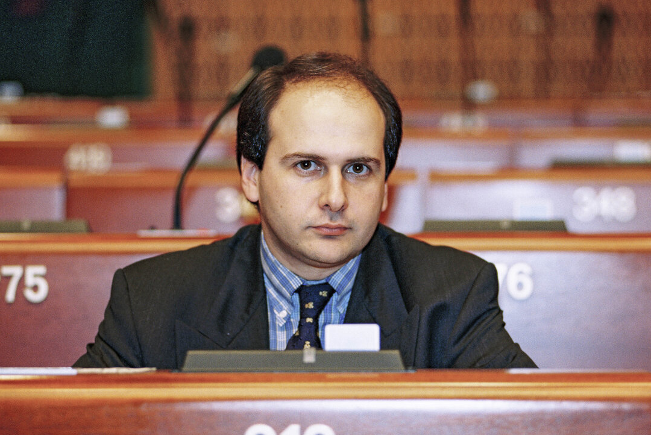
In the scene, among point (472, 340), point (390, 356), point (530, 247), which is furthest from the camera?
point (530, 247)

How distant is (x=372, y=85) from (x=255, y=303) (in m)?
0.47

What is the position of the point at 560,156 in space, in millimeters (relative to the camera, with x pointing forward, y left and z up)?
(7226, -1016, 265)

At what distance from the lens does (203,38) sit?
48.6 feet

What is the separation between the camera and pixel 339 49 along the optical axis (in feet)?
48.0

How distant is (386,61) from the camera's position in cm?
1482

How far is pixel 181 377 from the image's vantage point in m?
1.64

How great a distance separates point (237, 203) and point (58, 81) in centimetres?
1043

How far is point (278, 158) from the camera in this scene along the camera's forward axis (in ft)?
9.94

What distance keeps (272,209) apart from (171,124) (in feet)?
23.5

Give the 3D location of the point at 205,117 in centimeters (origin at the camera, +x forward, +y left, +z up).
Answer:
(1031, 74, 62)

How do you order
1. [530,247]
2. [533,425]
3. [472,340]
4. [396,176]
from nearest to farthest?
1. [533,425]
2. [472,340]
3. [530,247]
4. [396,176]

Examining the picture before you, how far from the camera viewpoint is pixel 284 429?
1.55 metres

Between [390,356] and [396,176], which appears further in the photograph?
[396,176]

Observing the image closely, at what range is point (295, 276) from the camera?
327 centimetres

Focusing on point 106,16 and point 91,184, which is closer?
point 91,184

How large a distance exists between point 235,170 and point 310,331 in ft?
8.84

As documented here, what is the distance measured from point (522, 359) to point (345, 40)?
12.1 meters

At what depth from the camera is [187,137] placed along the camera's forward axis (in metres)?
7.27

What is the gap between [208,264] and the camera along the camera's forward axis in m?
3.27

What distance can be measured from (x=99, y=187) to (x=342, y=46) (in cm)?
968

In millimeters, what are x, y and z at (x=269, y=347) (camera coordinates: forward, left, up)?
(3113, 104, -243)
